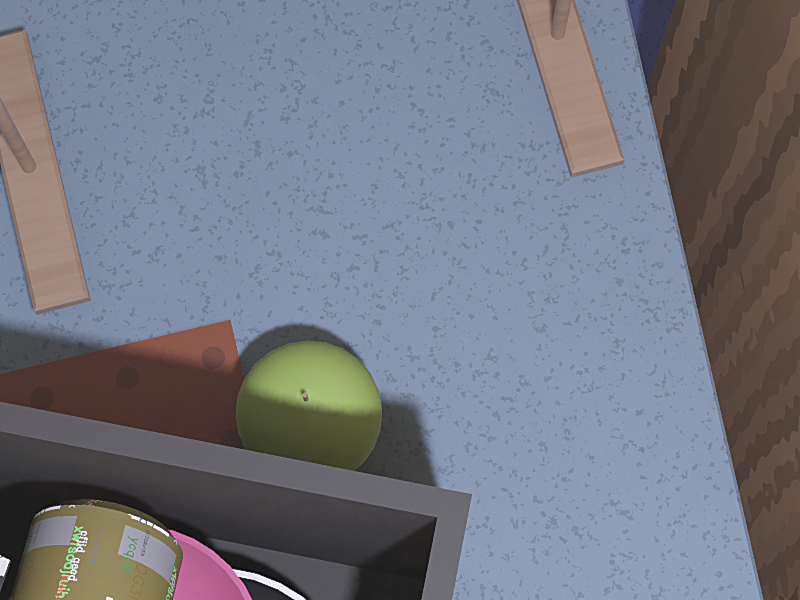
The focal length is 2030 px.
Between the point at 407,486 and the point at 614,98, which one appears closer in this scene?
the point at 407,486

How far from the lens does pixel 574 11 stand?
113.1 centimetres

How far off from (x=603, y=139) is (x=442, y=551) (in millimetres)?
343

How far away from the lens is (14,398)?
108.4 cm

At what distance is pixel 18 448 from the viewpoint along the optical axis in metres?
0.89

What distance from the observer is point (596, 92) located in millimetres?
1118

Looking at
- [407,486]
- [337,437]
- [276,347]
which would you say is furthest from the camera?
[276,347]

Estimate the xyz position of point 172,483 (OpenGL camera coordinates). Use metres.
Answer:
(-0.101, -0.082, -0.902)

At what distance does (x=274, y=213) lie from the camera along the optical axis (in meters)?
1.11

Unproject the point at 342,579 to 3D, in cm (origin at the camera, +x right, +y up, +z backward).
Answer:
(-3.0, -14.5, -105.6)

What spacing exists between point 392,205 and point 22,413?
316 mm

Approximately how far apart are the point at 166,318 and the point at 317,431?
13.3cm

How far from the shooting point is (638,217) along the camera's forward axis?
111.2 cm

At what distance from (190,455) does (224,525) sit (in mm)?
157

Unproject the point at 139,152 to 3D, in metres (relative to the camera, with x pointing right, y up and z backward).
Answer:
(-0.144, 0.081, -1.122)

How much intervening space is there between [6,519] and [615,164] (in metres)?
0.38

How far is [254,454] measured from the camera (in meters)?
0.85

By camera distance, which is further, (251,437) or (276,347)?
(276,347)

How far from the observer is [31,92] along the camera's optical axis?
44.03 inches

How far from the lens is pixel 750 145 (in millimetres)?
1326

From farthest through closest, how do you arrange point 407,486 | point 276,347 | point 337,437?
point 276,347, point 337,437, point 407,486

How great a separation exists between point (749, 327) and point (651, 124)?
0.34 meters

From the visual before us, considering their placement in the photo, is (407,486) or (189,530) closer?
(407,486)
